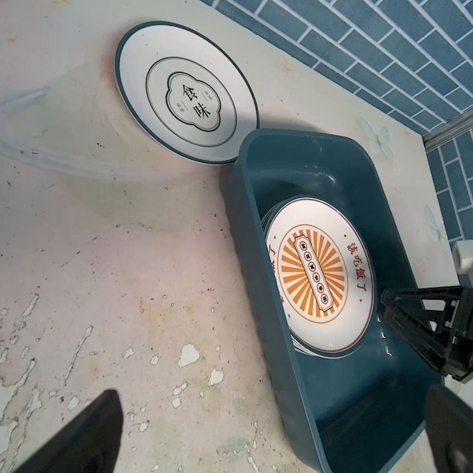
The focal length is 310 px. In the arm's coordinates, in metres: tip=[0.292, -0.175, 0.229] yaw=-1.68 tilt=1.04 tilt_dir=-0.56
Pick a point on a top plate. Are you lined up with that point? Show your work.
Top plate: pixel (187, 95)
Going straight down, the gripper lands at: (106, 385)
Error right in the image ~ 0.030 m
Error up in the image ~ 0.300 m
Image right, in the arm's axes = (cos(yaw), sin(yaw)) = (cos(-1.68), sin(-1.68)) = (-0.109, -0.994)
Image up, in the arm's axes = (-sin(yaw), cos(yaw)) = (0.994, -0.109)
Move = error right * image right + error up * image up = 0.030 * (-0.109, -0.994) + 0.300 * (0.994, -0.109) = (0.295, -0.063) m
Goal = tip + move = (0.292, -0.175) + (0.295, -0.063) = (0.587, -0.238) m
Distance to move = sqrt(0.295**2 + (-0.063)**2) = 0.302 m
Lined up (within 0.02 m)? 0.302 >= 0.02, so no
